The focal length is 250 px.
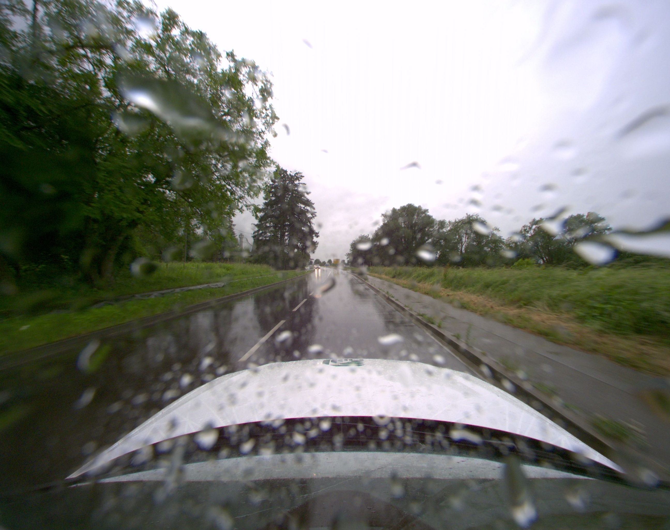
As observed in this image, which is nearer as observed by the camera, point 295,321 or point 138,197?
point 295,321

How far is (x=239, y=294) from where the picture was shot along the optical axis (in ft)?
43.1

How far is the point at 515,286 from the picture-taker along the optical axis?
8484 mm

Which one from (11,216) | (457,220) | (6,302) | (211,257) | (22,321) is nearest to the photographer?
(22,321)

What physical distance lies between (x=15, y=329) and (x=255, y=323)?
443cm

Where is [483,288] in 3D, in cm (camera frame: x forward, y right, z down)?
(986, 567, 99)

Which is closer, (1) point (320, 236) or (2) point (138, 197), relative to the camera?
(2) point (138, 197)

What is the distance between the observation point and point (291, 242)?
193 ft

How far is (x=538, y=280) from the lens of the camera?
7.82m

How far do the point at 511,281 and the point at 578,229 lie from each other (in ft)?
277

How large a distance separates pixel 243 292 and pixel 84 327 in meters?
8.12

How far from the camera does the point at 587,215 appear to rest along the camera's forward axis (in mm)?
70297

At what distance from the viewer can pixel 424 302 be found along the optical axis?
9411 mm

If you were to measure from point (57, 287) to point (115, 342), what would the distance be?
7.47 metres

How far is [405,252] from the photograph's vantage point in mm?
67971

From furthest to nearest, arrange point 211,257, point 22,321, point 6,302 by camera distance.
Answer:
point 211,257
point 6,302
point 22,321

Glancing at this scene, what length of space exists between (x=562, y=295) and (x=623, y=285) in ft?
4.38

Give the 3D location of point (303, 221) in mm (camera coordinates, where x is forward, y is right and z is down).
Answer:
(57971, -8342, -9569)

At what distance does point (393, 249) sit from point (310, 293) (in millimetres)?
56892

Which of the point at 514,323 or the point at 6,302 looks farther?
the point at 6,302

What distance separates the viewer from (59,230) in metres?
10.9

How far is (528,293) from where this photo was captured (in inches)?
291

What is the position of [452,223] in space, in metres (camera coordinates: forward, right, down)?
(69.85, 31.33, -10.84)
